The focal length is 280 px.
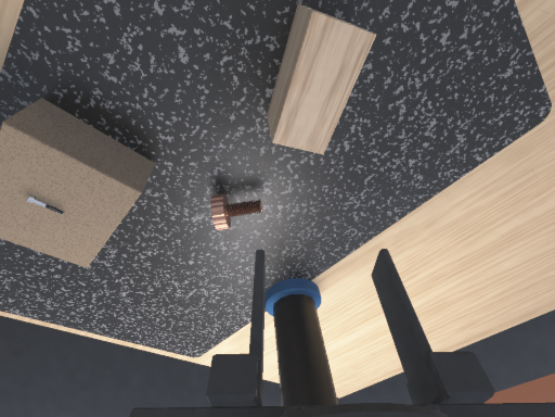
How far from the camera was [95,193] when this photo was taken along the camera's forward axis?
0.769 feet

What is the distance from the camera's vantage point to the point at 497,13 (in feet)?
0.74

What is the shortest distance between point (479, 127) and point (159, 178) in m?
0.34

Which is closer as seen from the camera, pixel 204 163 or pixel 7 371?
pixel 204 163

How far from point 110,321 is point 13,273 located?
0.15 meters

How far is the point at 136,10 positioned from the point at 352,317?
532 millimetres

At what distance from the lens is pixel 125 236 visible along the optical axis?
33.5cm

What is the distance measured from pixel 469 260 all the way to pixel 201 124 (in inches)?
17.66

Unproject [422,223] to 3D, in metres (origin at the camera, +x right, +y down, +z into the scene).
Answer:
(0.196, 0.020, 0.374)

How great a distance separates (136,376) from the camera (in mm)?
2030

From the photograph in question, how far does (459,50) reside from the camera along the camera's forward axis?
0.785 feet

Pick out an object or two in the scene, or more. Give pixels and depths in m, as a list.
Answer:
- box (64, 181): 0.224 m
- block (315, 78): 0.188 m
- bolt (228, 211): 0.295 m

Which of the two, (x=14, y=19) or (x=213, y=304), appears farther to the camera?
(x=213, y=304)

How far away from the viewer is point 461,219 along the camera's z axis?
378 mm

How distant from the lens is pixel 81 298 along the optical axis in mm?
402

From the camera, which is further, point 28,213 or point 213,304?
point 213,304

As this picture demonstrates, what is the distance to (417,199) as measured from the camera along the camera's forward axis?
345 millimetres

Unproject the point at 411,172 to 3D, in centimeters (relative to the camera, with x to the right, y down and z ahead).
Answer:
(15.3, -4.2, 31.7)
